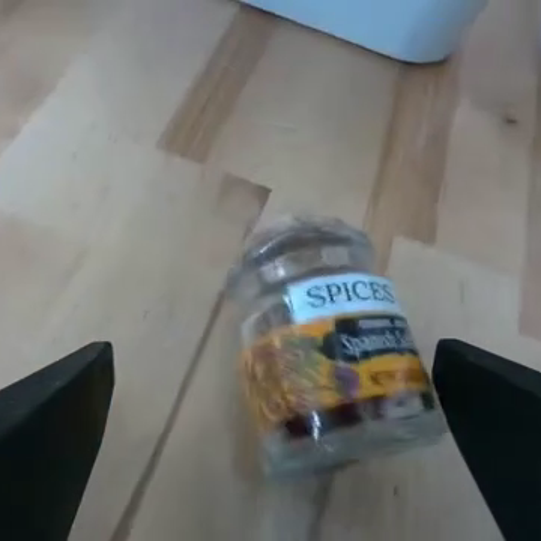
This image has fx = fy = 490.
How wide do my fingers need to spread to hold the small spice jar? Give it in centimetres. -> 3.7 cm.
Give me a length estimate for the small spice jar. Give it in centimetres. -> 5.5 cm.
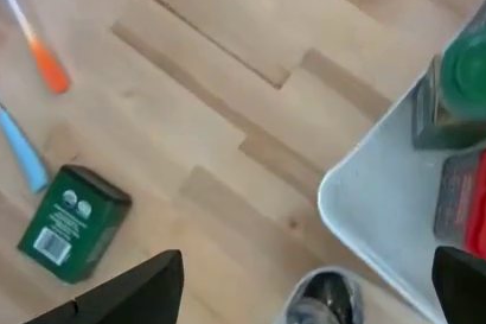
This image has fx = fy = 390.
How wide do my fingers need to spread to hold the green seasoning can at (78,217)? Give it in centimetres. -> 6.1 cm.
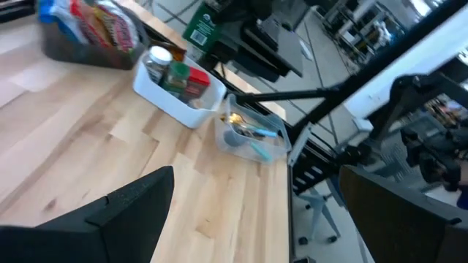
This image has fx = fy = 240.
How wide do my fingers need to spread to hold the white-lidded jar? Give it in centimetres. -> 5.1 cm.
